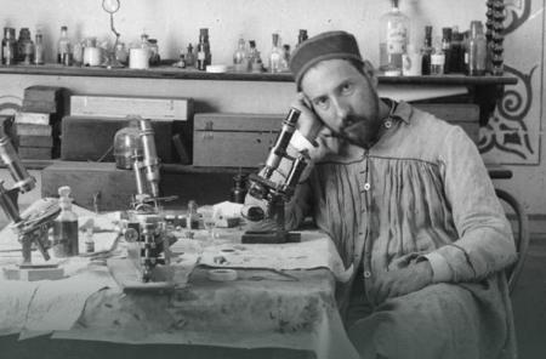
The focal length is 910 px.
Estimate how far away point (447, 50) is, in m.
4.469
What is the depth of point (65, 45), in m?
4.543
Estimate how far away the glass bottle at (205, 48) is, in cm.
449.6
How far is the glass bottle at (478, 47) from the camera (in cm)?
440.6
